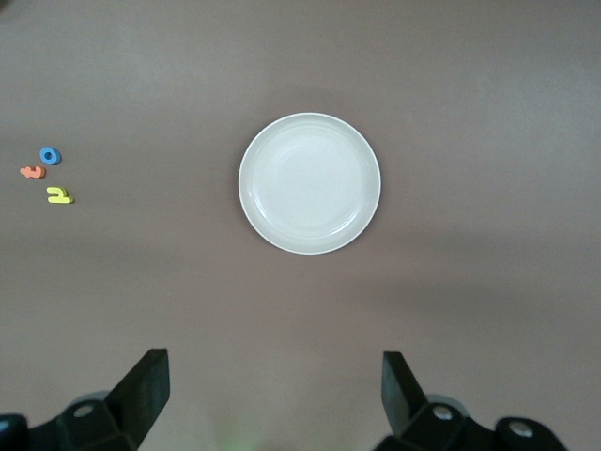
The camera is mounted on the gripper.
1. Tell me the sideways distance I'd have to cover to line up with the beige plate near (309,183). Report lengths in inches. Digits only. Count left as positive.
-0.9
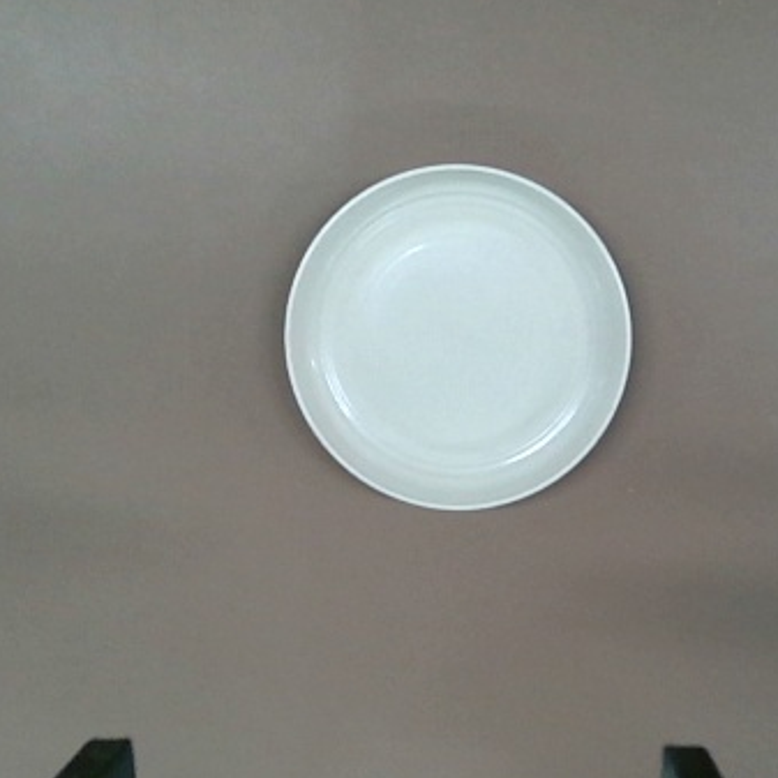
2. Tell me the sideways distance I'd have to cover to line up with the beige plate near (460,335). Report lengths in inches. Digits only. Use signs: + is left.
-0.5
